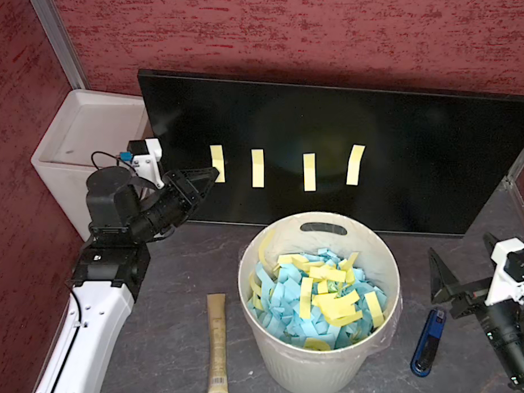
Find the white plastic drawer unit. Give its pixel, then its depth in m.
(88, 134), 0.988 m
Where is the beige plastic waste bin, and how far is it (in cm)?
(303, 371), 68.7 cm
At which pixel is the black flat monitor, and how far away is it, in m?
(400, 156), 1.236 m
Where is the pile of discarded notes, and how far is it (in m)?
(319, 299), 0.702 m
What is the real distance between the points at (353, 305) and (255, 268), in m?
0.19
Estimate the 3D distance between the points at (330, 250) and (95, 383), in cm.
47.2
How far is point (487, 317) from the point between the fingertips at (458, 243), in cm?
12.0
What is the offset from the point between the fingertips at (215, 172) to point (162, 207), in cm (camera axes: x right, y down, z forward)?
-6.0, 6.1, -9.7
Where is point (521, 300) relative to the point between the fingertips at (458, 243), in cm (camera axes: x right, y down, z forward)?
3.7, 6.1, -11.0
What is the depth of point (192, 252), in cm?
104.8
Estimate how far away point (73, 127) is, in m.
0.98
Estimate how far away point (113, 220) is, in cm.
53.6
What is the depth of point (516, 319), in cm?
53.7
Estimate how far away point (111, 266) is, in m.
0.53
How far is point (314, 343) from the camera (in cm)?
69.8
